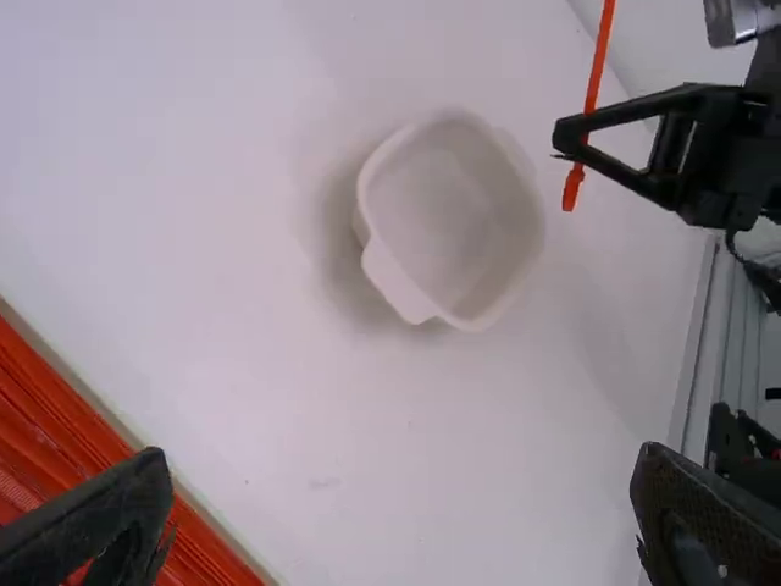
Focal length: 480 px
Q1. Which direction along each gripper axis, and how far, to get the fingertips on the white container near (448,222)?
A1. Right by 0.039 m / down by 0.048 m / forward by 0.318 m

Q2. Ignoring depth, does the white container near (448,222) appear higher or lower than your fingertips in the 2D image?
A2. Higher

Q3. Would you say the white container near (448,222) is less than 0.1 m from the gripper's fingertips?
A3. No

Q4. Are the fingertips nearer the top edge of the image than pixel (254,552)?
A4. Yes

